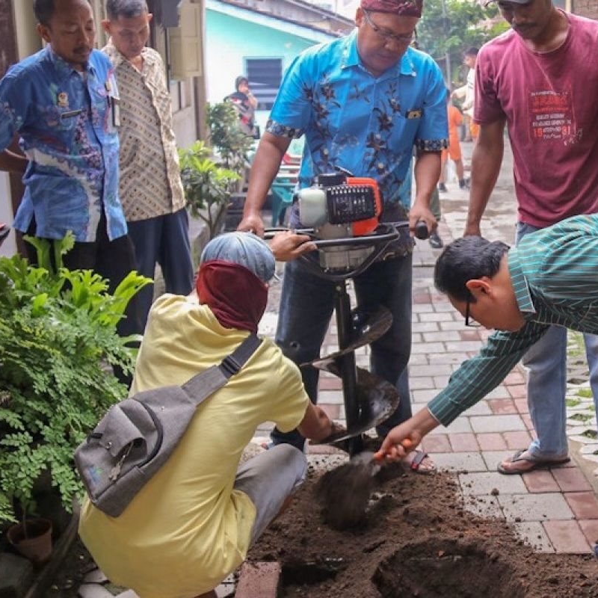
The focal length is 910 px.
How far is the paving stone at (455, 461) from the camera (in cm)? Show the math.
Opposite edges: (434, 461), (484, 461)
Real size ~ 25.3 cm
Size in the image = 484 - 434 = 50 px
Distance from the camera = focal length * real size / size in the image = 910 * 25.3 / 50 = 460.5 cm
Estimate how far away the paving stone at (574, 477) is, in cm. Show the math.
Opposite edges: (551, 470), (592, 489)
Real size ~ 21.8 cm
Size in the image = sqrt((592 - 551)**2 + (489 - 470)**2) = 45 px
Distance from the camera = focal length * real size / size in the image = 910 * 21.8 / 45 = 440.8 cm
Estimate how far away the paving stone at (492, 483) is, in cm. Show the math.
Opposite edges: (459, 484), (523, 482)
Real size ~ 31.1 cm
Size in the image = sqrt((523 - 459)**2 + (484 - 482)**2) = 64 px
Distance from the camera = focal length * real size / size in the image = 910 * 31.1 / 64 = 442.2 cm
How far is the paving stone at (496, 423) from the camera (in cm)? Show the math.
Opposite edges: (470, 424), (522, 422)
Real size ~ 29.0 cm
Size in the image = sqrt((522 - 470)**2 + (424 - 422)**2) = 52 px
Distance from the camera = focal length * real size / size in the image = 910 * 29.0 / 52 = 507.5 cm
